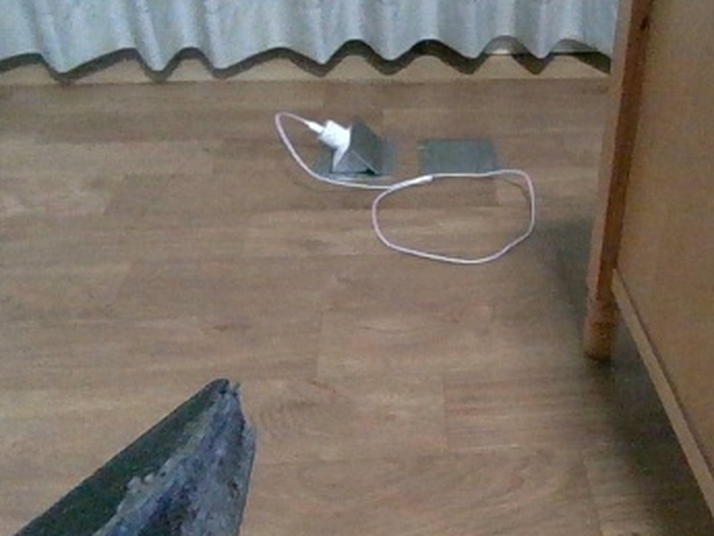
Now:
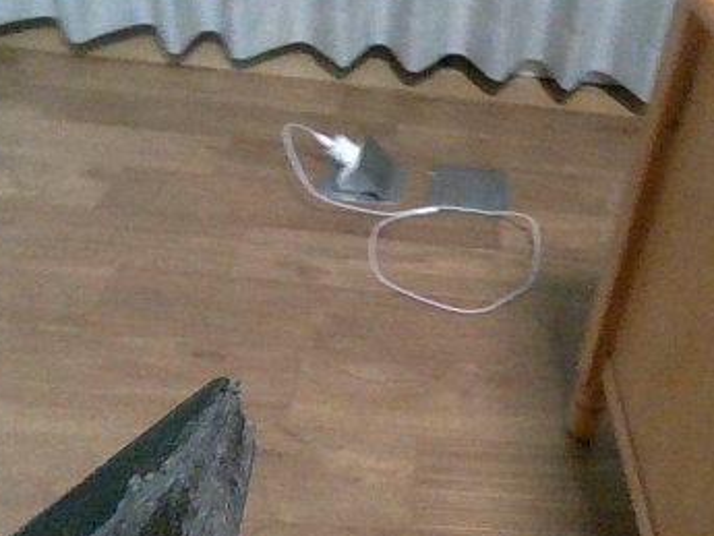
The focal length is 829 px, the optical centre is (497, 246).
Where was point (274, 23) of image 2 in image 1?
[251, 31]
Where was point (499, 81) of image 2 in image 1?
[475, 58]
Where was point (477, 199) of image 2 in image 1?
[468, 164]
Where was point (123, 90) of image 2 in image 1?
[113, 110]
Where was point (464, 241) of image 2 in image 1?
[462, 203]
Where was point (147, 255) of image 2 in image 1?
[160, 250]
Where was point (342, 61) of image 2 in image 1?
[321, 58]
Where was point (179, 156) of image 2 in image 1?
[176, 161]
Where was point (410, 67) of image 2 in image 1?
[388, 55]
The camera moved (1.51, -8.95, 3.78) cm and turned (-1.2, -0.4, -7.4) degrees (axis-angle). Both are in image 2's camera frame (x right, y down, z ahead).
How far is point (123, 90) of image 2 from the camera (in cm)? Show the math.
In image 1: (113, 110)
Lens distortion: small
With the camera's turn undone = (113, 110) rotated by (1.2, 0.4, 7.4) degrees = (140, 45)
Shift in y = 45 − 90 = -45 px
Pixels from centre = 45 − 246 = -201 px
Depth = (focal length × move down − pixels from centre × move ahead) / shift = (829 × (-8.95) − (-201) × 3.78) / (-45) = (-7419.55 − (-759.78)) / (-45) = -6659.77 / (-45) = 148.0 cm
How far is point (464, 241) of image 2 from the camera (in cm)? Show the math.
In image 1: (462, 203)
Lens distortion: small
With the camera's turn undone = (462, 203) rotated by (1.2, 0.4, 7.4) degrees = (475, 182)
Shift in y = 182 − 241 = -59 px
Pixels from centre = 182 − 246 = -64 px
Depth = (focal length × move down − pixels from centre × move ahead) / shift = (829 × (-8.95) − (-64) × 3.78) / (-59) = (-7419.55 − (-241.92)) / (-59) = -7177.63 / (-59) = 121.7 cm
